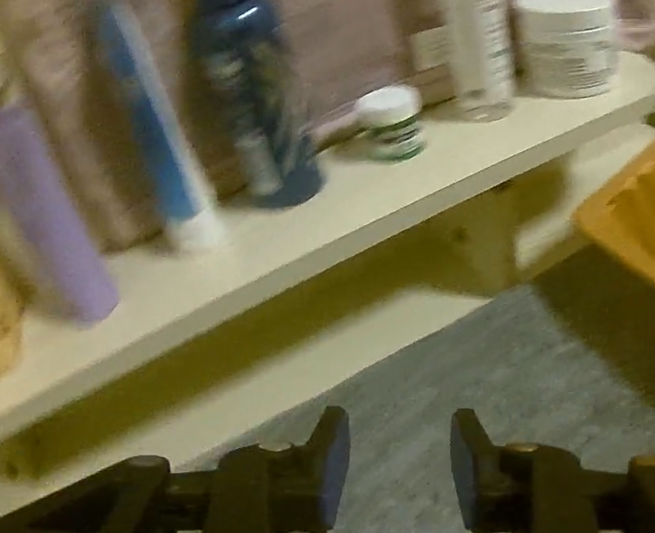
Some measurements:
> Relative to the camera, is the spot at x=477, y=278 farther off than the spot at x=243, y=527?
yes
> Work out how far the spot at x=162, y=182 is from the spot at x=477, y=278. I need it in inches.
8.1 inches
> Could you check if the spot at x=604, y=350 is closer to the camera than 20 inches?
yes
> Out of the spot at x=14, y=159 and the spot at x=254, y=397, which one is the farther away?
the spot at x=254, y=397
